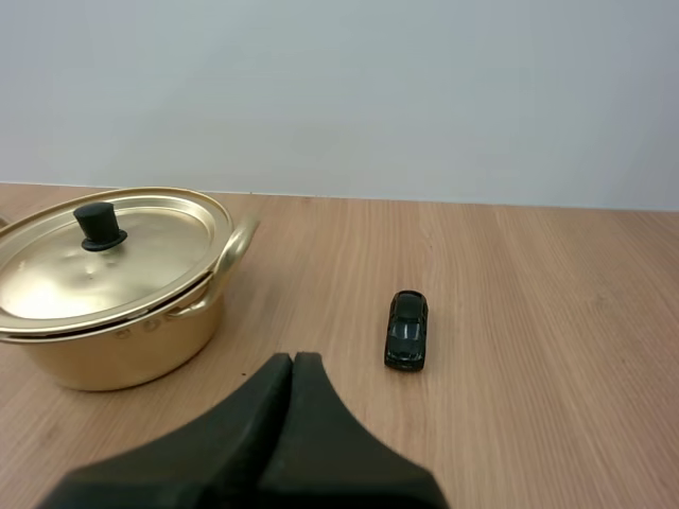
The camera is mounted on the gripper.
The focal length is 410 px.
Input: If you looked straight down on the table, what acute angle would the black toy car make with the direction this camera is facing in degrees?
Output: 12 degrees
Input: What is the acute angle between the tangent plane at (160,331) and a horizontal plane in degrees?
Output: 77 degrees
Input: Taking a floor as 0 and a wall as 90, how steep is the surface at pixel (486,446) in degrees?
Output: 0 degrees
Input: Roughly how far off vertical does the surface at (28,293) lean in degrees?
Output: 80 degrees
